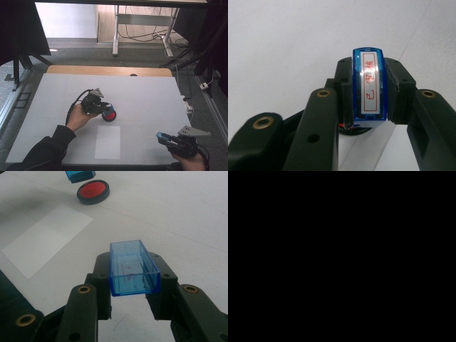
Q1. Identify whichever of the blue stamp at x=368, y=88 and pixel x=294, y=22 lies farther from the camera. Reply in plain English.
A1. Farther: pixel x=294, y=22

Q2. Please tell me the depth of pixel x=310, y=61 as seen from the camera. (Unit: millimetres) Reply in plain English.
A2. Roughly 202 mm from the viewpoint.

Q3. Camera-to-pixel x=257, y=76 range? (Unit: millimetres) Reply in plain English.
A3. I'd estimate 191 mm.

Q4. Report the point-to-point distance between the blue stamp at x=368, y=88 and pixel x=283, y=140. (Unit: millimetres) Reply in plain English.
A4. The distance is about 58 mm.

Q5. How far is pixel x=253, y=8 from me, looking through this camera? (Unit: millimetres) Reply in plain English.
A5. About 235 mm.

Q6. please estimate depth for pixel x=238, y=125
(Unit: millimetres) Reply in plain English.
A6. I'd estimate 167 mm.

